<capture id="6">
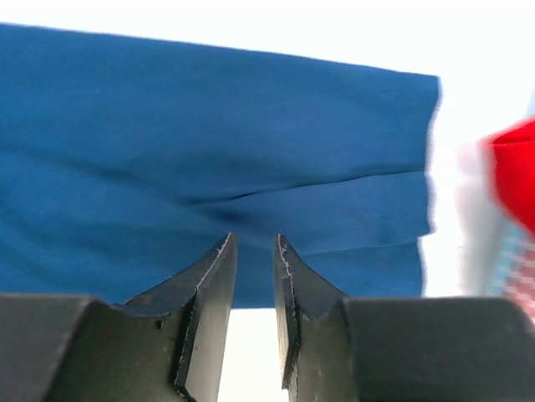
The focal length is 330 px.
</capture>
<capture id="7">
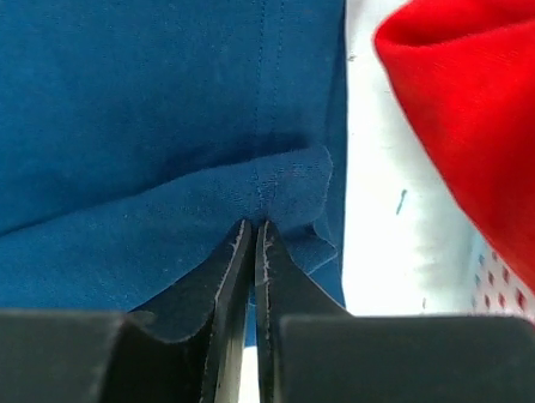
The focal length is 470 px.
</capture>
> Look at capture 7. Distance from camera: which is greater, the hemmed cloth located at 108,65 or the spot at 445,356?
hemmed cloth located at 108,65
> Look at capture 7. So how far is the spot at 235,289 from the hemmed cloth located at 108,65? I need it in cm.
9.9
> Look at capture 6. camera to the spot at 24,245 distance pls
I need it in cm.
20.7
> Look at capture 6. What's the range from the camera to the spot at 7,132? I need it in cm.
19.7
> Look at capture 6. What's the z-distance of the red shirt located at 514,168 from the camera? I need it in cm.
16.6
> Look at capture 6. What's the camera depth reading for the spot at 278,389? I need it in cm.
24.5
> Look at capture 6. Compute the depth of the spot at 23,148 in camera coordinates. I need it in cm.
20.0
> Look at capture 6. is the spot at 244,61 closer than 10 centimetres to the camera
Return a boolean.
false
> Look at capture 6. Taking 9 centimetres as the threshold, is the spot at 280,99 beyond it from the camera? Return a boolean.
true
